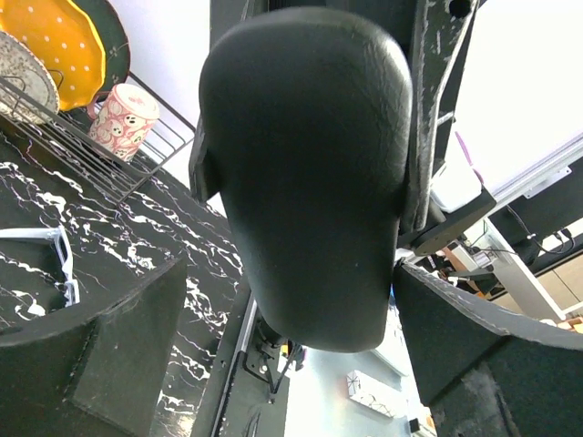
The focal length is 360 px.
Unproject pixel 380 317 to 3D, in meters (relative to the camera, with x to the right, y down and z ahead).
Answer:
(0.037, 0.041, 0.152)

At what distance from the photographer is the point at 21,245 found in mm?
474

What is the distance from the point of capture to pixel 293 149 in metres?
0.098

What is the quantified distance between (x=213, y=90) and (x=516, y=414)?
0.331ft

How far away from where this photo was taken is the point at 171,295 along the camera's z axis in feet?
0.428

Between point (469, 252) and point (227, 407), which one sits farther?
point (469, 252)

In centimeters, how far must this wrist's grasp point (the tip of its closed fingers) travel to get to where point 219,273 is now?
59.3

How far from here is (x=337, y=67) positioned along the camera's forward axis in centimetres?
8.5

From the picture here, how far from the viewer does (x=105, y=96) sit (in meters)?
0.640

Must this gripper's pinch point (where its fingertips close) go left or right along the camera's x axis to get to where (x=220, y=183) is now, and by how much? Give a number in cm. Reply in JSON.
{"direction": "left", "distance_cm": 2.1}

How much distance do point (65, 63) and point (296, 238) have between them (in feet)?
2.304

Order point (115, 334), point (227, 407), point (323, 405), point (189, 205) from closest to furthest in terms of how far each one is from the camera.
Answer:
point (115, 334)
point (227, 407)
point (323, 405)
point (189, 205)

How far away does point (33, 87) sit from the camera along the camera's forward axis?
556 millimetres

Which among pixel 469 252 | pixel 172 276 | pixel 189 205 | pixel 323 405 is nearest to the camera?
pixel 172 276

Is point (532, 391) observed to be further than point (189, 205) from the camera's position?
No

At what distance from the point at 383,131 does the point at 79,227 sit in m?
0.584

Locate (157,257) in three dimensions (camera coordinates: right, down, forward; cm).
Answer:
(-24.1, 6.3, 62.9)

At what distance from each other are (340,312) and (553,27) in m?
0.814

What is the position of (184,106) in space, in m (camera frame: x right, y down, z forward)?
(-0.242, -0.259, 0.790)

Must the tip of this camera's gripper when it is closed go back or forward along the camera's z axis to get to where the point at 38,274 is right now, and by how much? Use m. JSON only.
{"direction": "forward", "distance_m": 0.317}

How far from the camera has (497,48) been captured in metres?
0.694

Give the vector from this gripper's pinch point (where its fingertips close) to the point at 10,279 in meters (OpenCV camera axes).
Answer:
(-0.351, 0.053, 0.290)

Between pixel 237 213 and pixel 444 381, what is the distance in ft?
0.265

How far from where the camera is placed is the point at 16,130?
0.577 m

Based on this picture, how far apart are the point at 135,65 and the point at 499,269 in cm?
109.0

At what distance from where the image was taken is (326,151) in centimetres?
9.7

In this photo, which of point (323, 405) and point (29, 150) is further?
point (323, 405)
